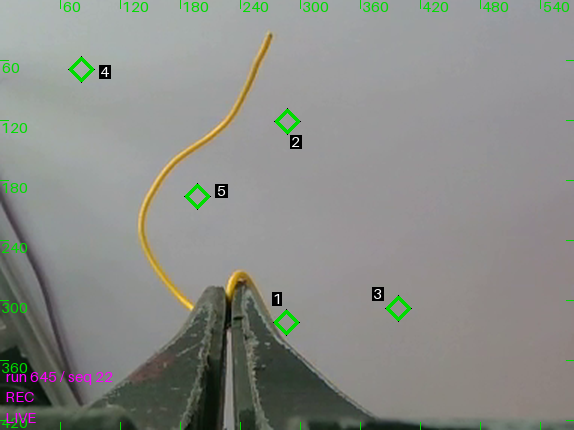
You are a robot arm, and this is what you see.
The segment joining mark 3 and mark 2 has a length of 277 mm.
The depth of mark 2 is 712 mm.
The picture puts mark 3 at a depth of 763 mm.
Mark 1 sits 767 mm from the camera.
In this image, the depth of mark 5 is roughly 732 mm.
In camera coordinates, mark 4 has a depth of 701 mm.
